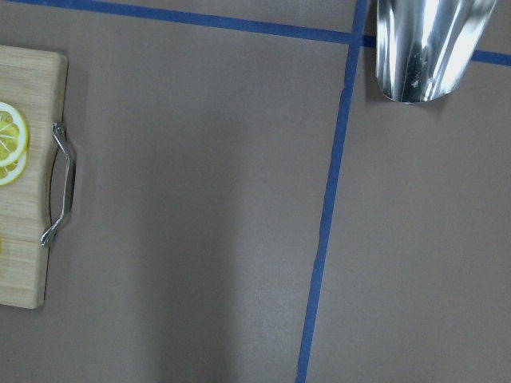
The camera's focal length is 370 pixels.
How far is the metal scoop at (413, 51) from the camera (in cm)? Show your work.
Real span: about 7.6 cm
Edge pixels: (377, 51), (473, 51)
Apparent span = 473 - 377 = 96 px
Depth = focal length * real span / apparent span = 370 * 7.6 / 96 = 29.3 cm
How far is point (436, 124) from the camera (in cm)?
33.3
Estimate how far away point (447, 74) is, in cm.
30.9
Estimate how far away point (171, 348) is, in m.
0.36
